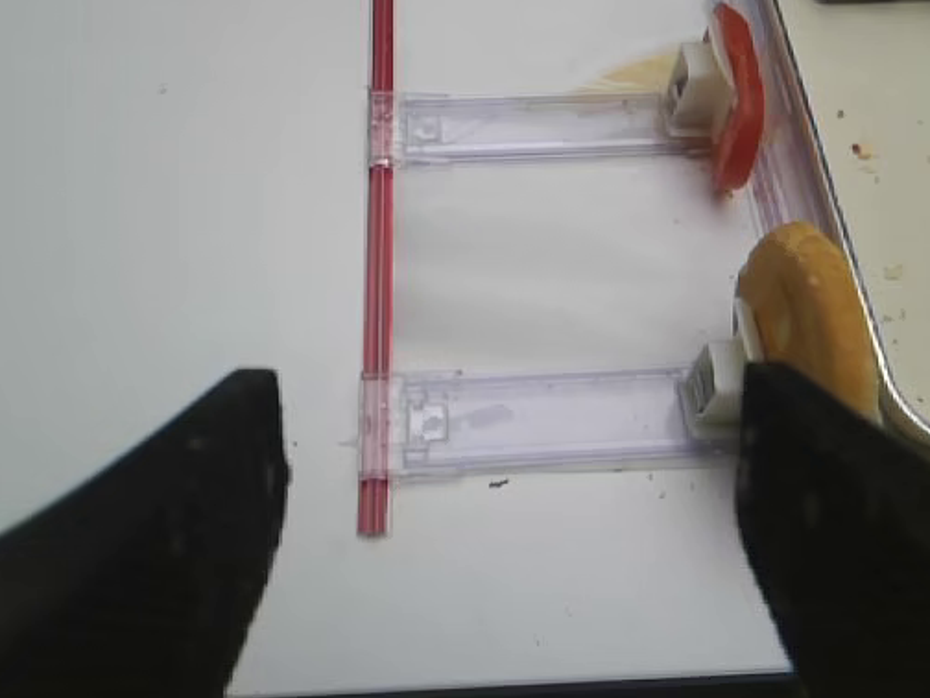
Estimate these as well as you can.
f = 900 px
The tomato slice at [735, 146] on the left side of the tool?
no
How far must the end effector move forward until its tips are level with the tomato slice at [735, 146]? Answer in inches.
9.3
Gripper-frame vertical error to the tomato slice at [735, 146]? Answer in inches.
down 1.3
